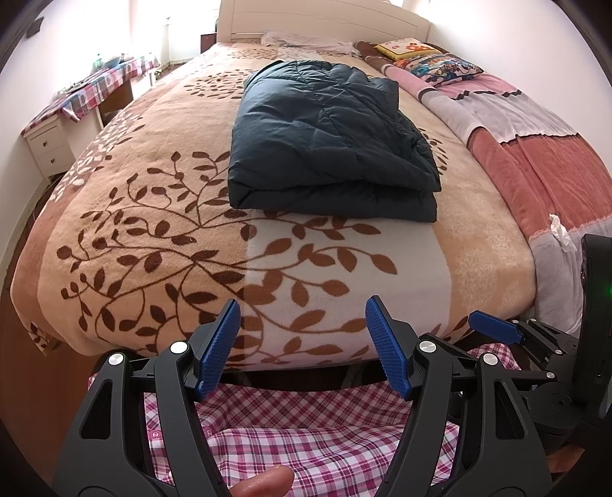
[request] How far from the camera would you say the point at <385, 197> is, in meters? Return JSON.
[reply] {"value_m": 0.275}
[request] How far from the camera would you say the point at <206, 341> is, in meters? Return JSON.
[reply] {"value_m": 0.082}
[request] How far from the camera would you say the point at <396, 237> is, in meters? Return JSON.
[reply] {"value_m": 0.282}
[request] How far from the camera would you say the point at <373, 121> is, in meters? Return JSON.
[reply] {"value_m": 0.242}
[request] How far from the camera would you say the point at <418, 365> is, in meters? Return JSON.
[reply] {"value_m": 0.069}
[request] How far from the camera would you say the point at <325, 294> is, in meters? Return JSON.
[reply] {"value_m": 0.232}
